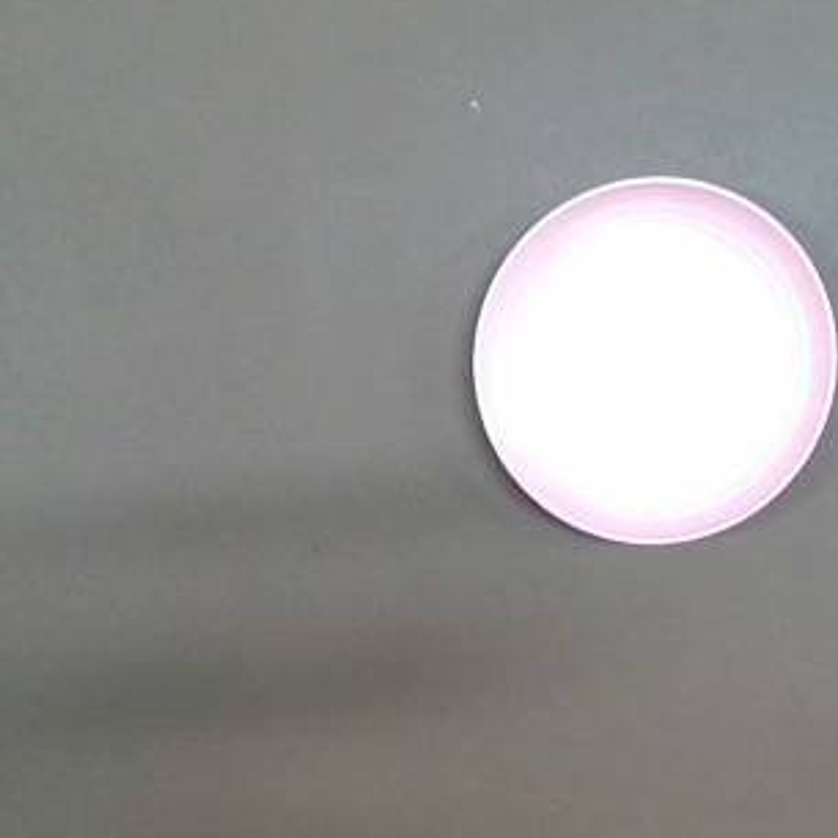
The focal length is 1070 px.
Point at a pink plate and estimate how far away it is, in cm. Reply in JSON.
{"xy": [655, 358], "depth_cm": 58.7}
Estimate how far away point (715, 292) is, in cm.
57.9
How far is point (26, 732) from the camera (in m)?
0.64
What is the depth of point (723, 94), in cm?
56.7
